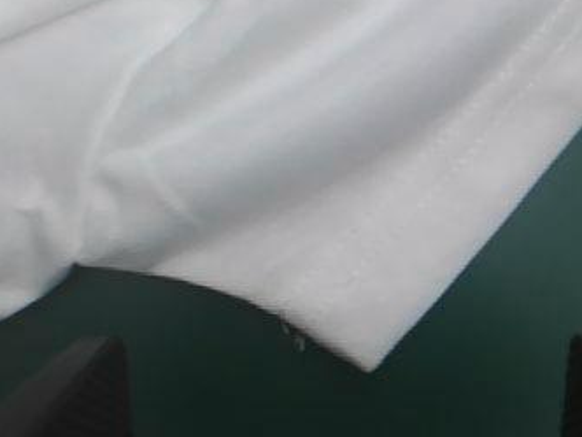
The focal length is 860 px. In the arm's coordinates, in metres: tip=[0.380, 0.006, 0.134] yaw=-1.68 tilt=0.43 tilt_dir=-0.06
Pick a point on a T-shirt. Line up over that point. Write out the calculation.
T-shirt: at (260, 46)
Going straight down, the gripper lands at: (341, 348)
Offset right in the image ≈ -0.018 m
Offset up in the image ≈ 0.060 m
Image right, in the arm's axes = (cos(yaw), sin(yaw)) = (cos(-1.68), sin(-1.68)) = (-0.109, -0.994)
Image up, in the arm's axes = (-sin(yaw), cos(yaw)) = (0.994, -0.109)
Move = offset right · image right + offset up · image up = -0.018 · (-0.109, -0.994) + 0.060 · (0.994, -0.109) = (0.062, 0.011) m
Goal = tip + move = (0.380, 0.006) + (0.062, 0.011) = (0.442, 0.017) m
Length of the move = √(0.062² + 0.011²) = 0.063 m
Lined up already (within 0.02 m)? 0.063 ≥ 0.02, so no
